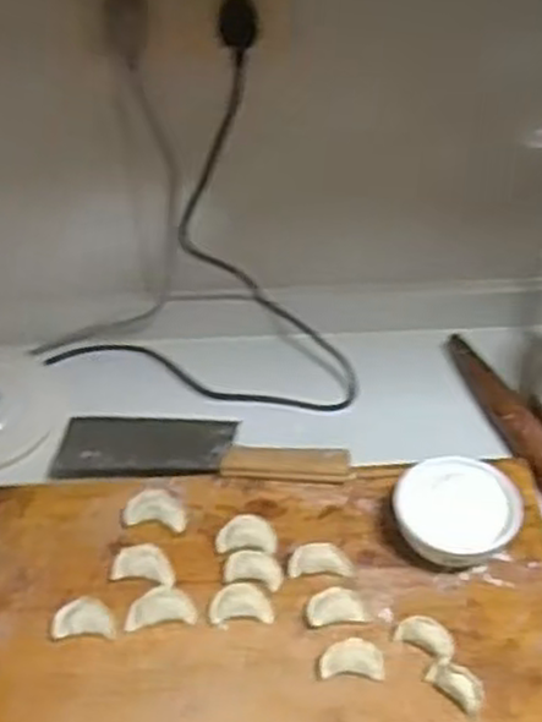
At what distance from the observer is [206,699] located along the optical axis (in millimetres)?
664

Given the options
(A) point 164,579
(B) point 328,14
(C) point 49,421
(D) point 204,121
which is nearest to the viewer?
(A) point 164,579

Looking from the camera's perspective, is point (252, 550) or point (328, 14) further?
point (328, 14)

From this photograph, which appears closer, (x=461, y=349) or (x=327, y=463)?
(x=327, y=463)

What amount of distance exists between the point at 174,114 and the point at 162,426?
0.282 metres

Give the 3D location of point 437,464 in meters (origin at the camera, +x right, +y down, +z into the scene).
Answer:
(0.139, 0.087, 0.749)

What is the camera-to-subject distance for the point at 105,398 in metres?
0.897

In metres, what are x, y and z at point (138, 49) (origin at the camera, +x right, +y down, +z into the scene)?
(-0.107, -0.250, 0.756)

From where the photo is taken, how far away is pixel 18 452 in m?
0.864

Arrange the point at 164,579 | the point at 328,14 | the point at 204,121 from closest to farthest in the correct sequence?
the point at 164,579, the point at 204,121, the point at 328,14

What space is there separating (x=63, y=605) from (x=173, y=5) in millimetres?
485

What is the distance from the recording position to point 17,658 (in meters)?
0.684

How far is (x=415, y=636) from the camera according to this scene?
0.695m

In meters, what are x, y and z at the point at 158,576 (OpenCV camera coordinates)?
(-0.092, 0.176, 0.720)

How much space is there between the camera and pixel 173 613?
70.5 cm

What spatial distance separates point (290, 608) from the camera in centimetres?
71.2

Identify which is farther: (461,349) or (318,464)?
(461,349)

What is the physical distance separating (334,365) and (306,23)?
394mm

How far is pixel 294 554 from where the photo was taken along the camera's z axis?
28.95 inches

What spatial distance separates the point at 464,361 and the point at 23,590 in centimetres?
48.8

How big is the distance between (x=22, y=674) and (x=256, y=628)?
0.609 feet

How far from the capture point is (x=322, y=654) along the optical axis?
2.236 ft

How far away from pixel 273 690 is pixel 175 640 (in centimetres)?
8.7
